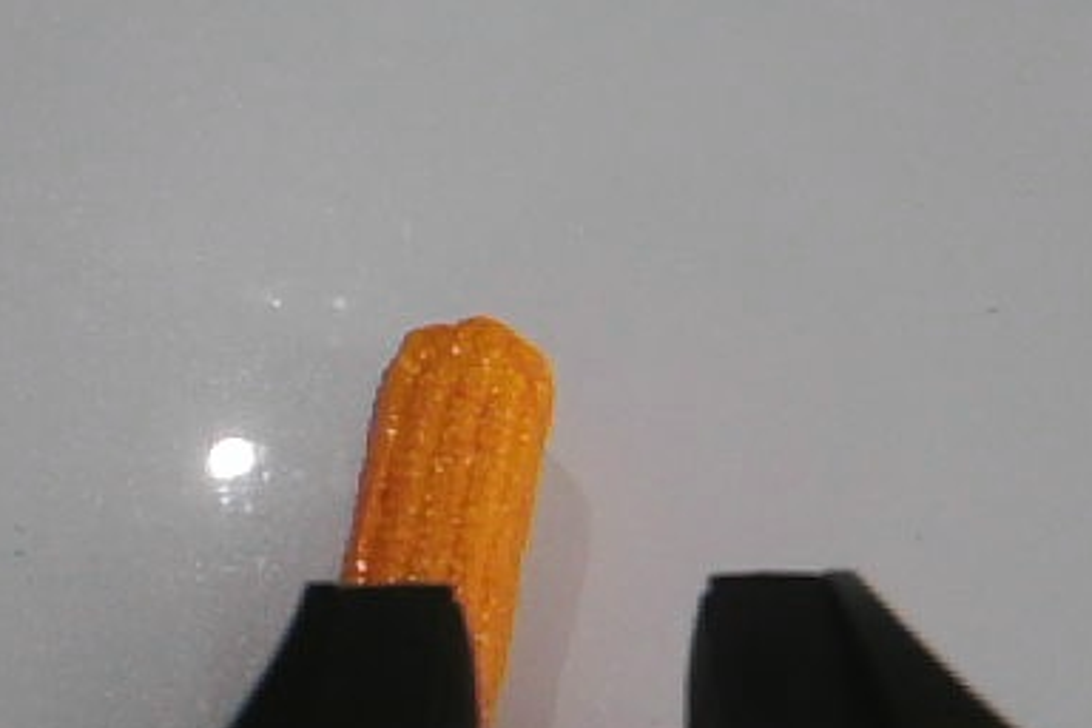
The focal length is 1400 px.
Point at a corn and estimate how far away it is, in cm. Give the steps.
Location: (462, 413)
Edges: (359, 498), (527, 529)
Span in the image = sqrt((527 - 359)^2 + (529 - 498)^2) = 171 px
Real span ≈ 4.2 cm
Depth = focal length * real span / span in the image = 1400 * 4.2 / 171 = 34.4 cm
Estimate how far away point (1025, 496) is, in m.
0.389
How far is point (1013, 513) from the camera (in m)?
0.386
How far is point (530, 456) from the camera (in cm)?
35.6
